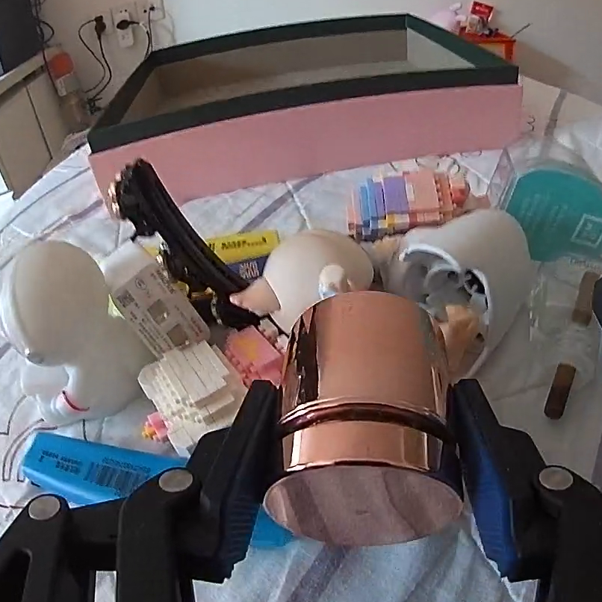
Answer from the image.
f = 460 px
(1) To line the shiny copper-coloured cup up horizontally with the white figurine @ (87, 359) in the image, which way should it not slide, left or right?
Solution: Right
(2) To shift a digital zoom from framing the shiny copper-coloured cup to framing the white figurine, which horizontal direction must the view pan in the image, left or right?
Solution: Left
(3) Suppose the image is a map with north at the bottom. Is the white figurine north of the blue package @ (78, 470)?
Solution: No
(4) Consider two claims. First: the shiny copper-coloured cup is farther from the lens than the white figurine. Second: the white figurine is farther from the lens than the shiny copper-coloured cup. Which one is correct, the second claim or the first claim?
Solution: The second claim
